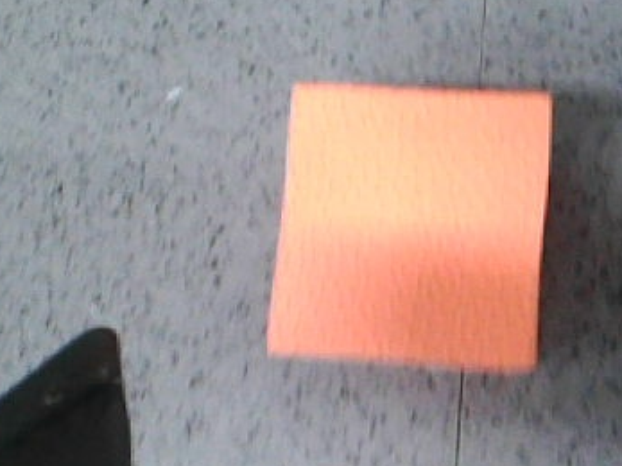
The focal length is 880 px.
Operator: Test: the orange cube seen at column 409, row 258 width greater than 10 centimetres? Answer yes or no.
Robot: No.
Operator: Find the distance between the orange cube seen at column 409, row 258 and the camera.
Robot: 19.5 centimetres.
